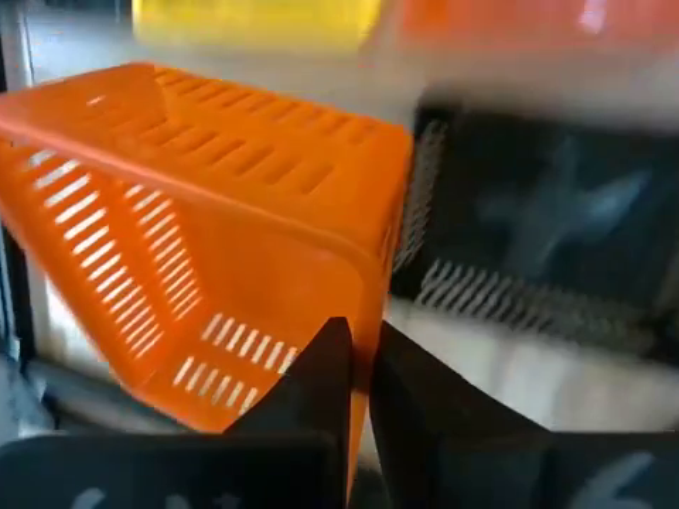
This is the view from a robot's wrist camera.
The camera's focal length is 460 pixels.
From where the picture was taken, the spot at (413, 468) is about 7 centimeters away.
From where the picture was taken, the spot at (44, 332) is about 42 centimeters away.
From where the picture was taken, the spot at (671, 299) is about 24 centimeters away.
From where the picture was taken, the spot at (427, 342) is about 31 centimeters away.
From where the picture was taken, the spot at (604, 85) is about 23 centimeters away.
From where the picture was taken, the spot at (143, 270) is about 17 centimeters away.
